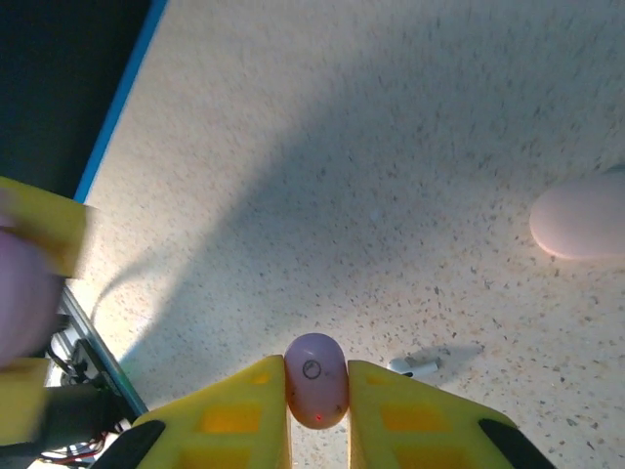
The estimated distance from the surface at (417, 351) to the pale pebble-like case located at (581, 216) is 124 millimeters.
Between the surface at (22, 446) and the pale pebble-like case located at (581, 216), the nearer to the camera turns out to be the pale pebble-like case located at (581, 216).
The camera depth at the surface at (110, 103) is 610 millimeters.
Comparing the surface at (548, 330) and the surface at (315, 107), the more distant object is the surface at (315, 107).
